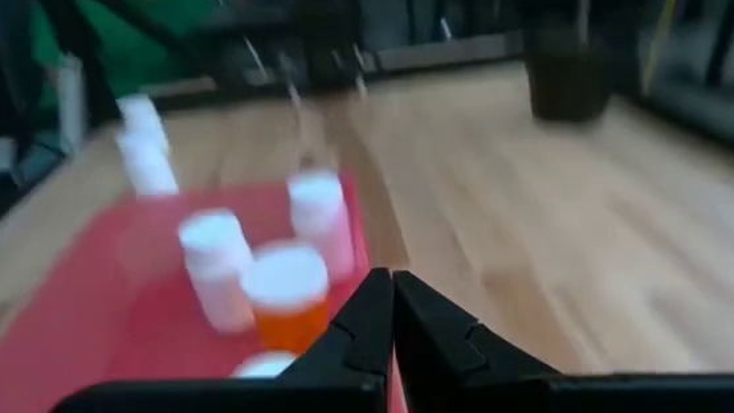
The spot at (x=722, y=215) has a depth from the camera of 0.336 metres.
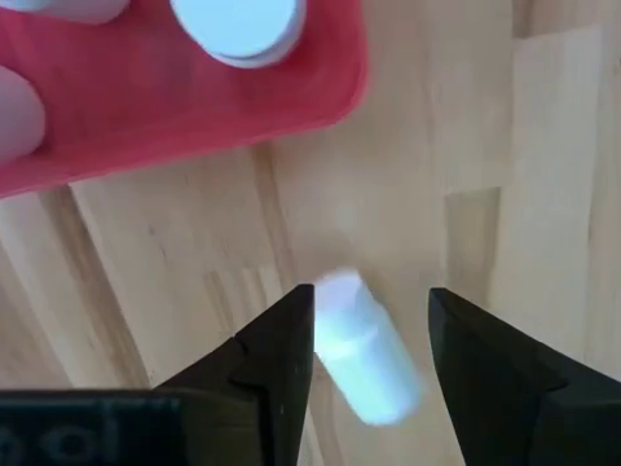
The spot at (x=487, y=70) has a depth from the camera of 0.199 metres.
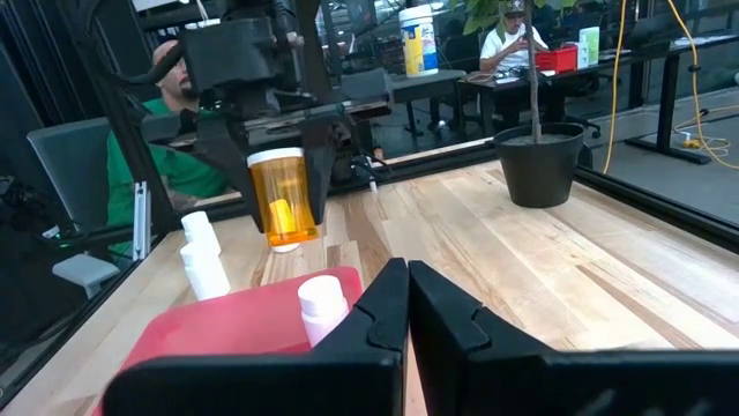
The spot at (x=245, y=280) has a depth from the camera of 0.514 metres.
